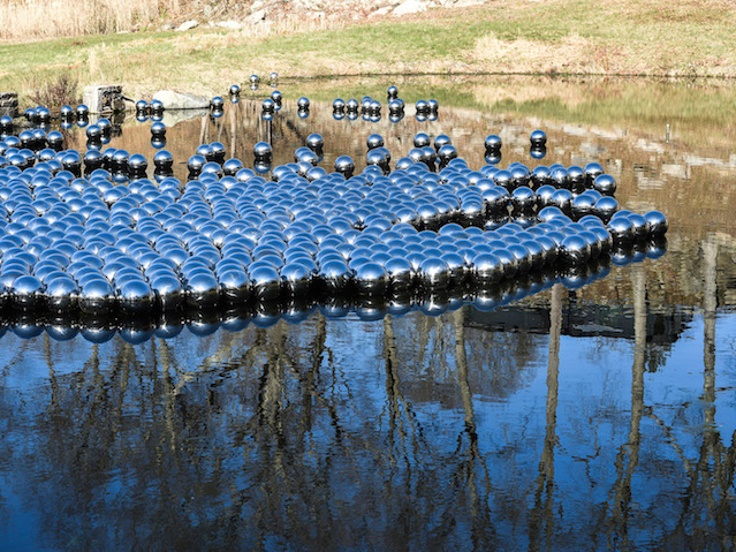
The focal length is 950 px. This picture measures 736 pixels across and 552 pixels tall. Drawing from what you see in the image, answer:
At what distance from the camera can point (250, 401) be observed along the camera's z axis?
9.71 meters

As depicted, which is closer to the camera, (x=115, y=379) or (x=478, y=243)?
(x=115, y=379)

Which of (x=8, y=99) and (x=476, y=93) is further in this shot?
(x=476, y=93)

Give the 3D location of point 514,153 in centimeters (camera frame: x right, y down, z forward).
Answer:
(379, -317, 2460)

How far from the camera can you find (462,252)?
539 inches

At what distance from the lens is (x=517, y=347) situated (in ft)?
37.1

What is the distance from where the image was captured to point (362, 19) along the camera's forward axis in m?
65.0

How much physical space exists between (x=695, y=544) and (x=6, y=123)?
26173 millimetres

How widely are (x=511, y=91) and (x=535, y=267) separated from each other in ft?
87.6

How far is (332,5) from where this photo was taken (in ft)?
226

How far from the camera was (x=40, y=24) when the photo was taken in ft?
190

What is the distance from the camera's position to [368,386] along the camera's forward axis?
1015 cm

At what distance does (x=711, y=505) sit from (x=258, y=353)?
545cm

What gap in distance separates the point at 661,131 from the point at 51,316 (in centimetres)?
2079

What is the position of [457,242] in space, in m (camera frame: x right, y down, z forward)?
(1.32, -0.49, 13.91)

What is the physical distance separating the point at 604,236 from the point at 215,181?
7675 millimetres

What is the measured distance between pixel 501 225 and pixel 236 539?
11.1 m

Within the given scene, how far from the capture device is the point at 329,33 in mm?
52614

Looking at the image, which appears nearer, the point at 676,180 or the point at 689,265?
the point at 689,265

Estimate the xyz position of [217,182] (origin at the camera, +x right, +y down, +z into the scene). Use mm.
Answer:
(-2897, -1791, 18188)

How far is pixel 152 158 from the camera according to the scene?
79.4ft

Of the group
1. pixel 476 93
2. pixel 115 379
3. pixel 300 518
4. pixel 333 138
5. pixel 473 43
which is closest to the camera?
pixel 300 518

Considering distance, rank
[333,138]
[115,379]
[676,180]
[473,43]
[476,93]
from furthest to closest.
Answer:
1. [473,43]
2. [476,93]
3. [333,138]
4. [676,180]
5. [115,379]
